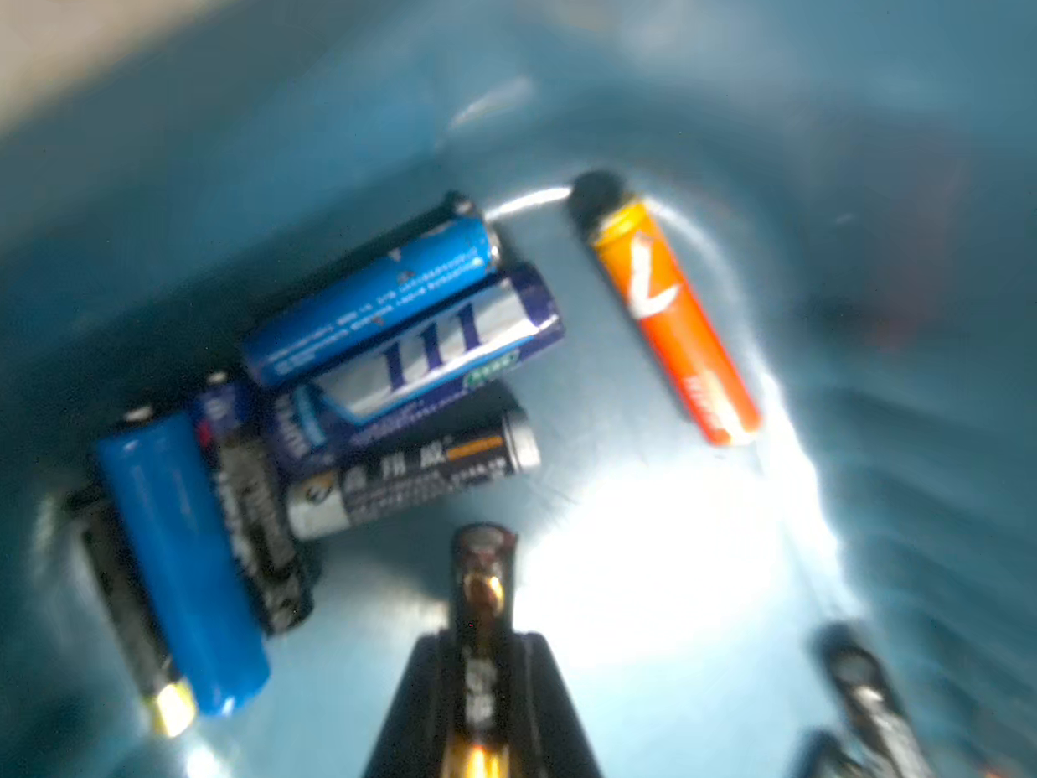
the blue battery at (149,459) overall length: 4.7 centimeters.
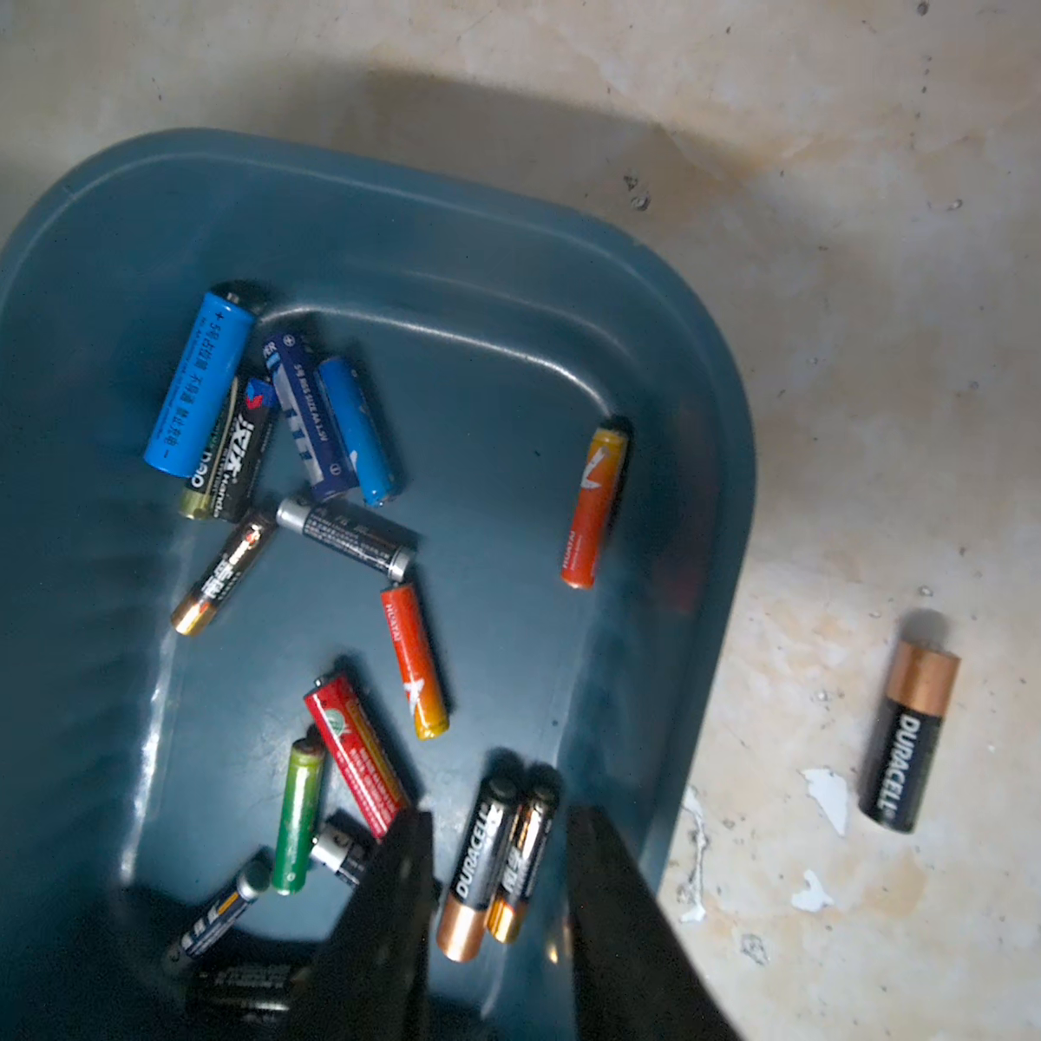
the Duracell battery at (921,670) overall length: 4.7 centimeters.
